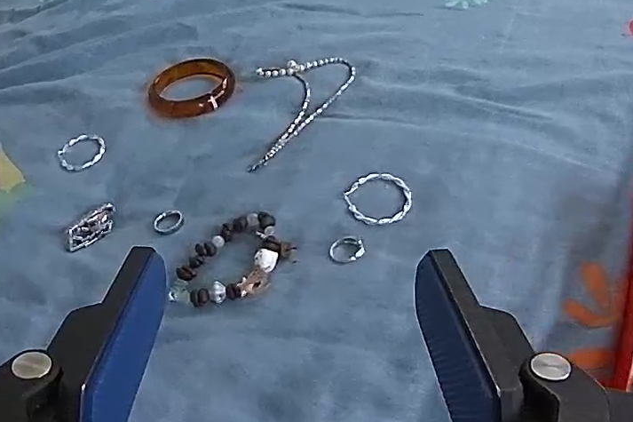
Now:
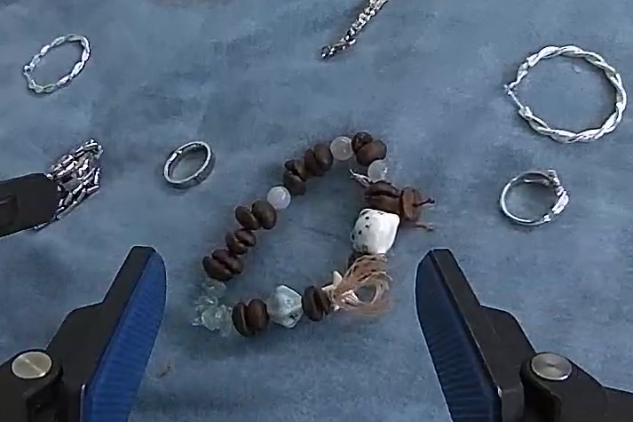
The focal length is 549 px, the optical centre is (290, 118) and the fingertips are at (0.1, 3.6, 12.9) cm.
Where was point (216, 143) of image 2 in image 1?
[184, 212]
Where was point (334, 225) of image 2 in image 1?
[244, 256]
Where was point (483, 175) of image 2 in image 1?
[324, 237]
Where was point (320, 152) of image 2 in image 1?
[241, 220]
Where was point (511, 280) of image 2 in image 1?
[329, 286]
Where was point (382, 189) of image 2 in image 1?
[270, 240]
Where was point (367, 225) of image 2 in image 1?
[260, 256]
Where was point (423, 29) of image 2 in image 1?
[304, 159]
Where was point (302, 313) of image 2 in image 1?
[225, 296]
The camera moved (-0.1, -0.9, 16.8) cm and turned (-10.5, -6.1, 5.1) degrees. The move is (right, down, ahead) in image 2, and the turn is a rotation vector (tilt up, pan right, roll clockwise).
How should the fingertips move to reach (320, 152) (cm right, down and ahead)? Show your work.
Same point in image 1: (241, 220)
Lens distortion: too large to triangulate
Estimated depth ≈ 17.9 cm
Right of the camera = (x - centre x) × depth / focal length = (320 - 290) × 17.9 / 549 = 1.0 cm
Down from the camera = (y - centre y) × depth / focal length = (152 - 118) × 17.9 / 549 = 1.1 cm
Offset = (right, down, depth) - fingertips = (1.0, 1.1, 17.9) - (0.1, 3.6, 12.9) = (0.9, -2.5, 5.0) cm
Is that point where the fingertips would close? no
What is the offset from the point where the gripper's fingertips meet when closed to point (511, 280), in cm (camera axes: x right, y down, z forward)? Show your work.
Same point in image 1: (329, 286)
Lens distortion: too large to triangulate
Estimated depth ≈ 13.7 cm
Right of the camera ≈ 6.1 cm
Down from the camera ≈ 4.4 cm
Offset = (right, down, depth) - fingertips = (6.1, 4.4, 13.7) - (0.1, 3.6, 12.9) = (6.0, 0.8, 0.8) cm
Is that point where the fingertips would close? no
